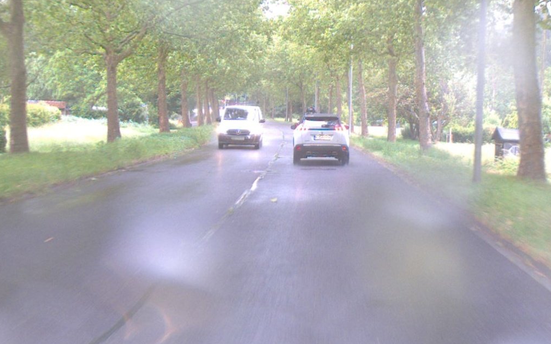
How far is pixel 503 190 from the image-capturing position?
15751 mm

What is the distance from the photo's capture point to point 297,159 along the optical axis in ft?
88.1

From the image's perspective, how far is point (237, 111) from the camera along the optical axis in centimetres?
4239

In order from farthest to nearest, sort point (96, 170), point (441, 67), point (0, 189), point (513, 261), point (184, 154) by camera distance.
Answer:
1. point (441, 67)
2. point (184, 154)
3. point (96, 170)
4. point (0, 189)
5. point (513, 261)

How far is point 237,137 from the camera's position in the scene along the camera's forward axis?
132 feet

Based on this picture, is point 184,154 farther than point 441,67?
No

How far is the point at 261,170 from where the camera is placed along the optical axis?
24.7m

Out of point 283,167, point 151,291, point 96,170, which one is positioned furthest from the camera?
point 283,167

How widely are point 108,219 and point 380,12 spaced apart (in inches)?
1150

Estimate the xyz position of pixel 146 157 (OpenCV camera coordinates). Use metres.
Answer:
(-4.04, -0.46, 28.32)

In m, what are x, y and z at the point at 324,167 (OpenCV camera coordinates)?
(1.45, -0.11, 26.33)

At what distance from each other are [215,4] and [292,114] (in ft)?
52.0

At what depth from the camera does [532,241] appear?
10.3 m

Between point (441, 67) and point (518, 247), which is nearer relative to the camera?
point (518, 247)

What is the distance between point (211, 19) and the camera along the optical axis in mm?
46687

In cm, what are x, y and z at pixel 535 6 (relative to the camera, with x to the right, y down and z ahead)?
(688, -417, 2266)

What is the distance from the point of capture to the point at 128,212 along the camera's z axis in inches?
550

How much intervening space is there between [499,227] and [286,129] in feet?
50.7

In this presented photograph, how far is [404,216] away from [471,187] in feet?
11.6

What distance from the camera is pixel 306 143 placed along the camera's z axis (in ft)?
87.7

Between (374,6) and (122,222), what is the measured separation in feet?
95.0

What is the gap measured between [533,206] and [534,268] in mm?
4821
